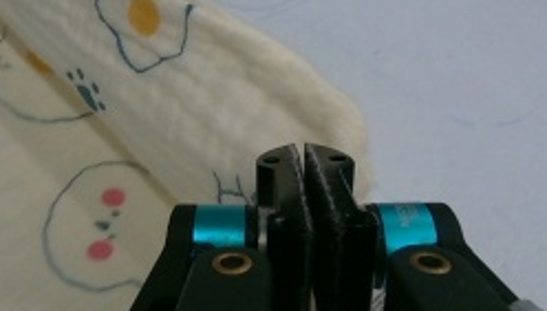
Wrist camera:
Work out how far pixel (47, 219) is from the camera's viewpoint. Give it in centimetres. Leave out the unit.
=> 16.4
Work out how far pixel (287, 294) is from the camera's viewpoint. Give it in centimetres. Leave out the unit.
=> 8.0
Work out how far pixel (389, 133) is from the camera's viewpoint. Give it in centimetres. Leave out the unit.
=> 21.7
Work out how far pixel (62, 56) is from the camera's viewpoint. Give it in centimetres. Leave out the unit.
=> 19.8
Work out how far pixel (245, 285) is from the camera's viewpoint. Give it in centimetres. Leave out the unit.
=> 6.5
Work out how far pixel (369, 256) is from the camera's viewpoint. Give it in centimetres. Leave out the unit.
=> 7.8
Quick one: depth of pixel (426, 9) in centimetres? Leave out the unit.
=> 28.9
